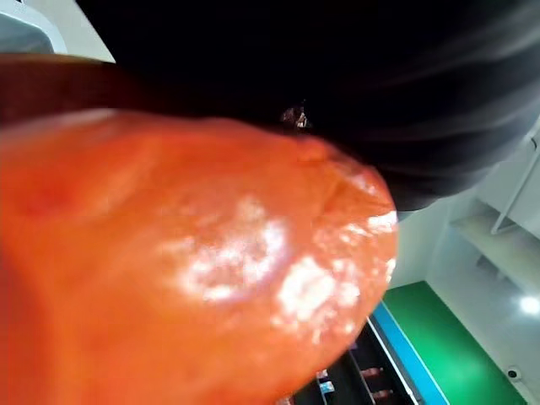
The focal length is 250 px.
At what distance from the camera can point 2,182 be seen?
63 millimetres

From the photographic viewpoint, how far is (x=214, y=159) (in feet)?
0.28

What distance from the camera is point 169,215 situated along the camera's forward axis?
7.5 centimetres

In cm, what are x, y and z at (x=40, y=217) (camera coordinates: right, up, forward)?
(-5.9, -0.2, 6.3)

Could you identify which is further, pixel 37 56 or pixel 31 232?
pixel 37 56

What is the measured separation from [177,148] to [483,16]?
0.09 metres

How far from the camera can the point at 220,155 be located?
0.09 meters

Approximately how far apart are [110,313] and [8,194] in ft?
0.13

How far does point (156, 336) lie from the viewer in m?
0.07

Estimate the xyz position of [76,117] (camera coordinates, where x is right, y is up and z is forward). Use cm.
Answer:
(-6.3, 2.9, 8.0)

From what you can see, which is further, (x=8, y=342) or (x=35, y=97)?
(x=35, y=97)

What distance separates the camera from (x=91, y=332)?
6.0 centimetres

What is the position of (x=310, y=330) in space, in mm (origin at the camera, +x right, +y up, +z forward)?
(10, -37, 79)

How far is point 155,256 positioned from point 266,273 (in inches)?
1.25

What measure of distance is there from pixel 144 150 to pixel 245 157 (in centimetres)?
3.1

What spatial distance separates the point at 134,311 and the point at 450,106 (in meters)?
0.12

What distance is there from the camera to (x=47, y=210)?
0.06 m

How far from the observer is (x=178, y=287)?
69mm

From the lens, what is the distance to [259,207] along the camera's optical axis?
8.4 centimetres

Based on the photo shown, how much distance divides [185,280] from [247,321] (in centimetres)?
2.1
